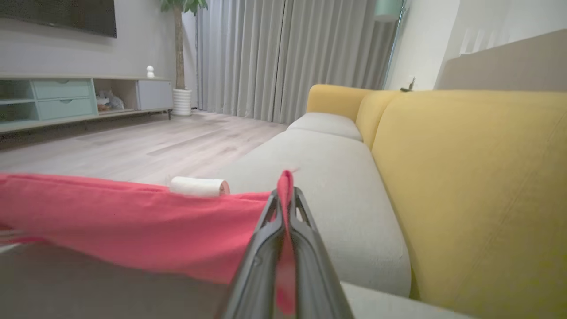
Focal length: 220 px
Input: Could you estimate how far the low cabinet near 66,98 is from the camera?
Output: approximately 164 cm
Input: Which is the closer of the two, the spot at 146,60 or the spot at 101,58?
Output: the spot at 101,58
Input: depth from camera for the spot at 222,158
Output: approximately 173 cm
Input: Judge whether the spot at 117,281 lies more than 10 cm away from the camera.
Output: yes
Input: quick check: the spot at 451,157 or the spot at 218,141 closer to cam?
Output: the spot at 451,157
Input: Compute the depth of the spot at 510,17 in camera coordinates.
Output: approximately 110 cm
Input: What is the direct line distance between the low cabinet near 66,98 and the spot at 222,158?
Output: approximately 131 cm
